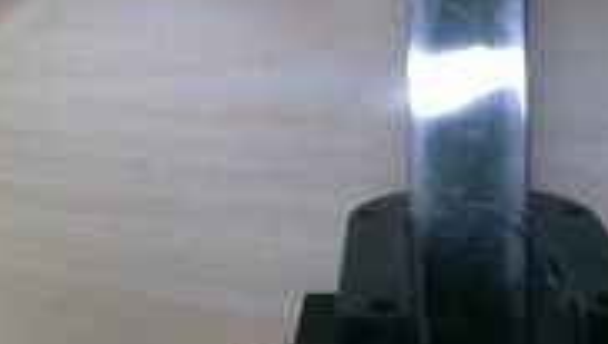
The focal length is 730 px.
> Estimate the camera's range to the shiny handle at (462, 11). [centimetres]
8.9 centimetres
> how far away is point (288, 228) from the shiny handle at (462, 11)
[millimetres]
51 millimetres
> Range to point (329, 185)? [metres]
0.123 metres
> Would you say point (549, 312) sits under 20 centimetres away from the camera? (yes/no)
yes
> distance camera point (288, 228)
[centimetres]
12.5 centimetres
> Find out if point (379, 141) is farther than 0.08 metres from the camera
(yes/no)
yes
